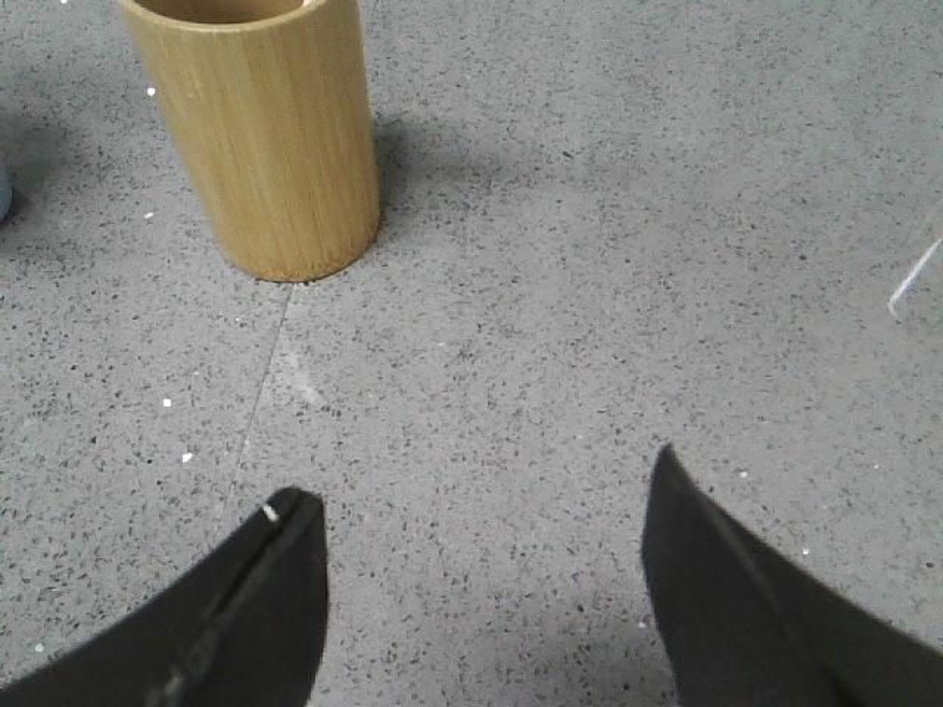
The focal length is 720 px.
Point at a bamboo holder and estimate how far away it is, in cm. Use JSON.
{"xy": [260, 80], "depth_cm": 24.5}
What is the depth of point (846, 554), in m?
0.271
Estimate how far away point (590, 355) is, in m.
0.317
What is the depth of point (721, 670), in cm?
8.5
